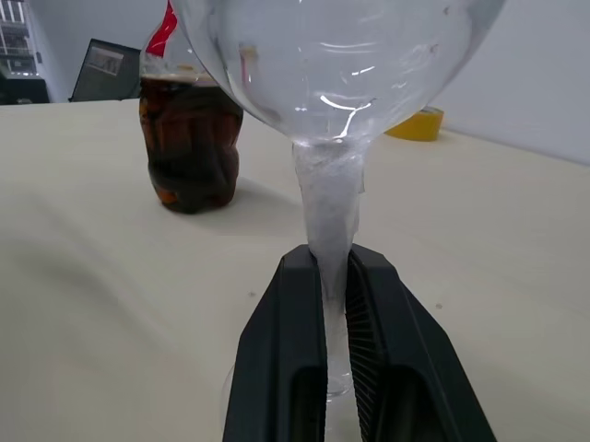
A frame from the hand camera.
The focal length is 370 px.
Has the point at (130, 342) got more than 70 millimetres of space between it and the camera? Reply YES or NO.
YES.
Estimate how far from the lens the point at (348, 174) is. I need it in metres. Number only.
0.08
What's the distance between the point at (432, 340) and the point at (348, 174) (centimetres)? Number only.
4
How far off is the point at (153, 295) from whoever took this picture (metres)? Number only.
0.19
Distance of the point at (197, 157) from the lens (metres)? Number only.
0.25
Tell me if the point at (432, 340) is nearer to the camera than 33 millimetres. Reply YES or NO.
NO.
